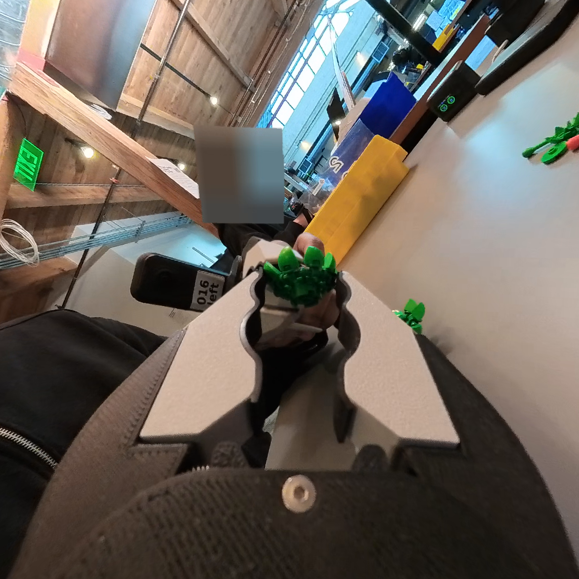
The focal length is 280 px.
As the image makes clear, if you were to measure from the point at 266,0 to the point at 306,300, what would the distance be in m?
6.51

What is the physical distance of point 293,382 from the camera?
1.292ft

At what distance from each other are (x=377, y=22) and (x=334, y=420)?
22.969 feet

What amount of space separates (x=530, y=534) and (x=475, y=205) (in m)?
0.27

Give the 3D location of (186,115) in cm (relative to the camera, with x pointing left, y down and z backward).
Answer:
(166.1, -284.0, -487.3)

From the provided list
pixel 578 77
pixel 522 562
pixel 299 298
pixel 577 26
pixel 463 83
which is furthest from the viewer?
pixel 463 83

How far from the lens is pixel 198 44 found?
162.34 inches

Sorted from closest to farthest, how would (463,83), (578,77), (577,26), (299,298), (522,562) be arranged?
(522,562) < (299,298) < (578,77) < (577,26) < (463,83)

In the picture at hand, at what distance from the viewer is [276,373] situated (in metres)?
0.39

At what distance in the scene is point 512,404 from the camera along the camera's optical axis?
11.3cm

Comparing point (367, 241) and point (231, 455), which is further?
point (367, 241)

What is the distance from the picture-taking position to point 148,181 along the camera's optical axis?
2064 millimetres

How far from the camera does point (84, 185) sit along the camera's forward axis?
3993mm

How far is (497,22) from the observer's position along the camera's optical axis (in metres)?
0.50

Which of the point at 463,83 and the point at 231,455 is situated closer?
the point at 231,455

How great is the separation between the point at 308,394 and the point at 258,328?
0.756ft

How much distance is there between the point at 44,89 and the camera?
6.533 feet

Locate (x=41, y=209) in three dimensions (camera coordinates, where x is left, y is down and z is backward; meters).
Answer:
(2.989, -0.948, -3.633)

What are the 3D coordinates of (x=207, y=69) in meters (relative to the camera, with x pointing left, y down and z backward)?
(1.247, -3.372, -4.581)

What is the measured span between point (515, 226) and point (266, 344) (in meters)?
0.22

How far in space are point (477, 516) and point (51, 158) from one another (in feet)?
14.81

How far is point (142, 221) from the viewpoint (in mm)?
5012

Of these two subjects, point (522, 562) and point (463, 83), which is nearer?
point (522, 562)
